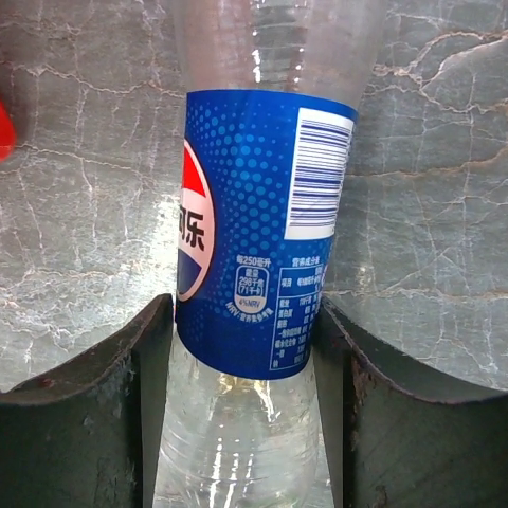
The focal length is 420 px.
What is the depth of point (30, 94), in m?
0.171
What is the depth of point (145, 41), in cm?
16.1
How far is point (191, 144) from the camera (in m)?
0.119
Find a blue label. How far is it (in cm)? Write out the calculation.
Pixel: (267, 152)
Edges: (253, 378), (272, 92)
Apparent size = √((272 - 253)² + (378 - 92)²) = 287 px
Real size ≈ 8.0 cm
Distance from the camera = focal length × real size / apparent size = 420 × 8.0 / 287 = 11.7 cm
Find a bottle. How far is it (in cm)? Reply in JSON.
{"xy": [276, 71], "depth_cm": 11.2}
